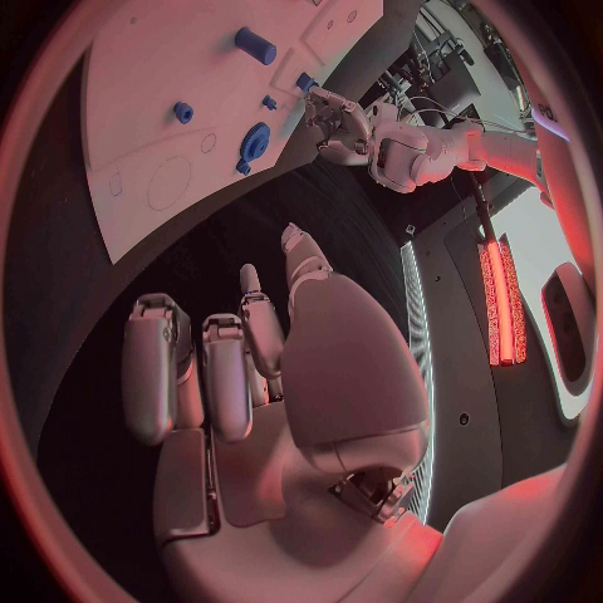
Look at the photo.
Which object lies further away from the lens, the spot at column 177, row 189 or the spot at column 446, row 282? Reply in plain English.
The spot at column 446, row 282, I'd say.
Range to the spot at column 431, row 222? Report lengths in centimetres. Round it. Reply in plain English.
Estimated at 206 cm.
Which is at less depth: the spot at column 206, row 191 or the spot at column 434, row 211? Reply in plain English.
Closer: the spot at column 206, row 191
